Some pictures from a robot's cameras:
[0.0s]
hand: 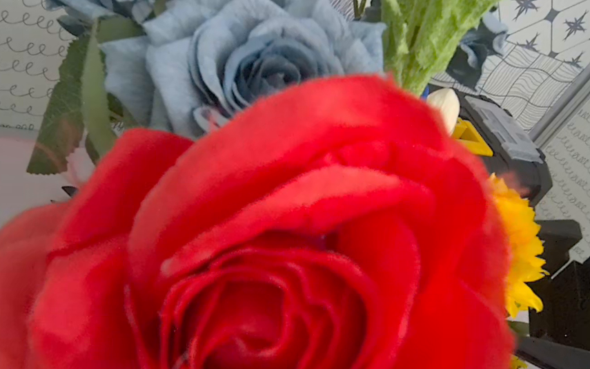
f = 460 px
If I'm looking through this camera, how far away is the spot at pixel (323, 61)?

150 millimetres.

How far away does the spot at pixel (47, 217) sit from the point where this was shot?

74 millimetres.

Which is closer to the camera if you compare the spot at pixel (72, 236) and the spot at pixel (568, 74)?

The spot at pixel (72, 236).

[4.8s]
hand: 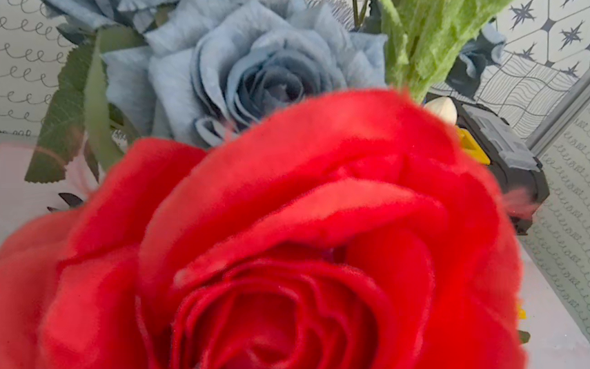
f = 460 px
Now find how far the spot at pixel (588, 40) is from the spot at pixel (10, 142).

892 millimetres.

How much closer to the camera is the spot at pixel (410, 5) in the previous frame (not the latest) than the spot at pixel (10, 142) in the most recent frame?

350 millimetres.

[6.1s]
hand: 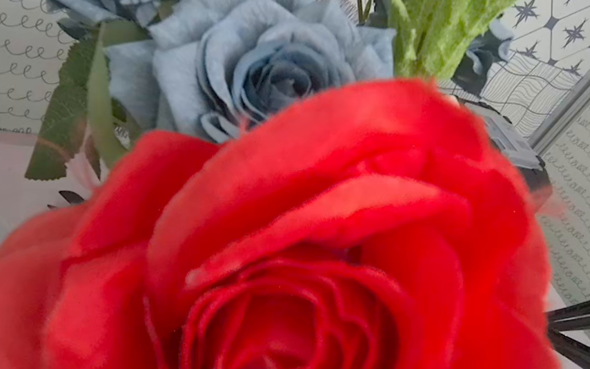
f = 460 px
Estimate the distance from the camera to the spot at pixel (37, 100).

564 millimetres.

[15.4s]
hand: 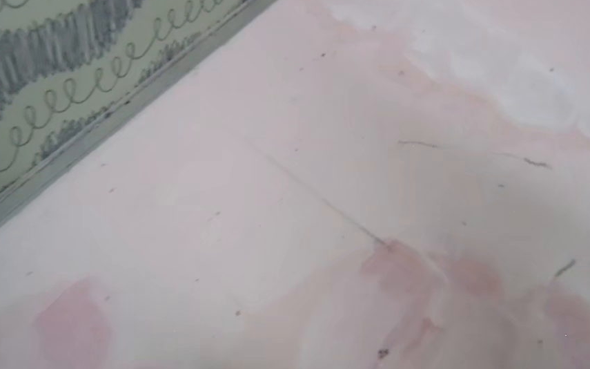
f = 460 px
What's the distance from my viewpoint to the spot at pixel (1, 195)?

241 millimetres.

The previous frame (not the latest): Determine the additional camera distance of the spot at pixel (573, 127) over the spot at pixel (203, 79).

753 millimetres.

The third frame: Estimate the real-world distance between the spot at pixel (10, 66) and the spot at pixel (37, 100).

46 millimetres.

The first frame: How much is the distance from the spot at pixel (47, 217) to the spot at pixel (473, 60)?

252 millimetres.

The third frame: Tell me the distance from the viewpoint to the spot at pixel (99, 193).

70 millimetres.

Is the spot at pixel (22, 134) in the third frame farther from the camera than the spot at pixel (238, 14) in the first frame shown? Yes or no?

Yes.

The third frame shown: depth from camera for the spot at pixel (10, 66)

528 millimetres.

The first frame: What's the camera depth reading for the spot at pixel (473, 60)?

268 millimetres.

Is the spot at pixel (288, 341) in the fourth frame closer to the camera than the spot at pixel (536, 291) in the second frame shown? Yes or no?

Yes.

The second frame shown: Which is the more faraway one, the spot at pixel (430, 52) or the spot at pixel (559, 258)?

The spot at pixel (559, 258).

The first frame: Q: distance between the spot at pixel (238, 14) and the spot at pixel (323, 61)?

31 millimetres.

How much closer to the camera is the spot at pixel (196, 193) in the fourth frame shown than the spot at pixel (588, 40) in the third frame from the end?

614 millimetres.

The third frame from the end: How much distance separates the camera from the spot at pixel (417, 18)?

201 millimetres.

